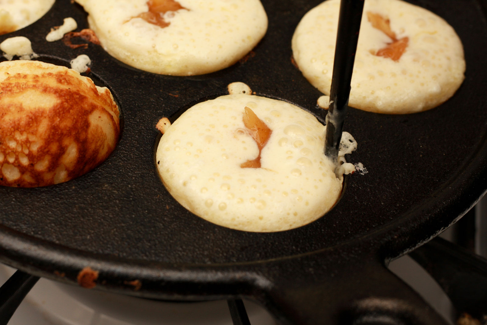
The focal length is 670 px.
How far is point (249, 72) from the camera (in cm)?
23.9
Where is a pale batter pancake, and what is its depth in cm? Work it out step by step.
Location: (250, 164)
Edges: (158, 147), (342, 180)
Apparent size = √((342 - 158)² + (180 - 147)²) = 187 px
True size ≈ 5.7 cm
Distance = focal length × true size / apparent size = 670 × 5.7 / 187 = 20.4 cm
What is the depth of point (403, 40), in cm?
25.0
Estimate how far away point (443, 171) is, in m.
0.21
